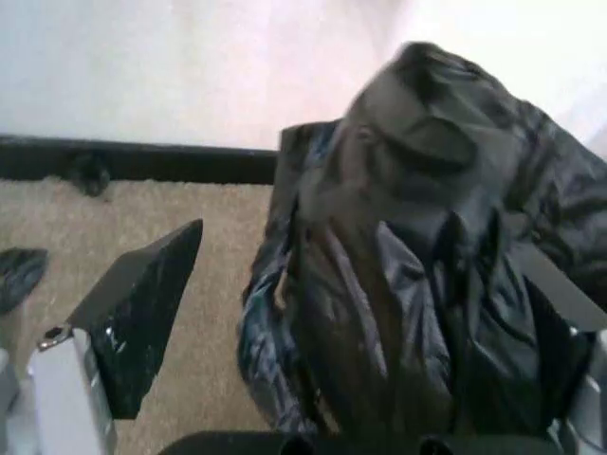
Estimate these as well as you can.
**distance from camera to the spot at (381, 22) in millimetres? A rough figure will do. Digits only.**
411

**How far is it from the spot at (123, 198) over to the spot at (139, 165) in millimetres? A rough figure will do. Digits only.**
42

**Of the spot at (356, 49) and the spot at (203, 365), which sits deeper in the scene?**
spot at (356, 49)

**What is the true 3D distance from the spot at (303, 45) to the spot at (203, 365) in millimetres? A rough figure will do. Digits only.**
325

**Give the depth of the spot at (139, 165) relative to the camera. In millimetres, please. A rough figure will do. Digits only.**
444

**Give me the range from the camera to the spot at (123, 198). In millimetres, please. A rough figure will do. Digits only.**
436

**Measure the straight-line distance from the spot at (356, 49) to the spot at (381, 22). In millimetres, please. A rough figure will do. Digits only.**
41

